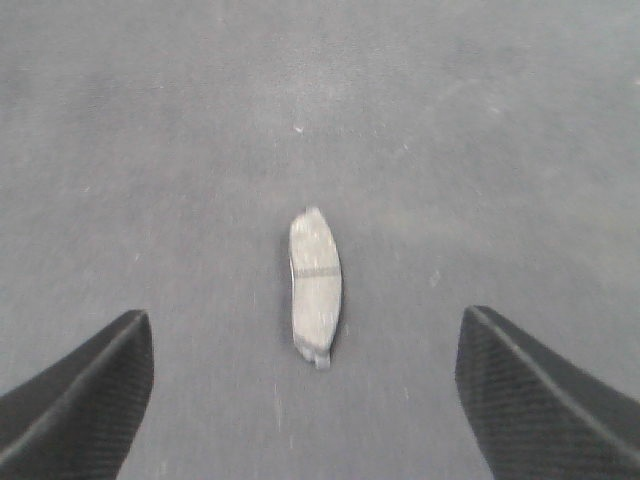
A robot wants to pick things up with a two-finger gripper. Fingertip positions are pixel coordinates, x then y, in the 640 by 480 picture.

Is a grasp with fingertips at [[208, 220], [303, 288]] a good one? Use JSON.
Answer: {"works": false, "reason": "finger_hits_object"}

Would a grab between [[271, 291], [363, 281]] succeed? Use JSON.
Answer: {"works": true}

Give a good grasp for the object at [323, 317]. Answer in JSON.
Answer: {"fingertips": [[277, 283], [356, 277]]}

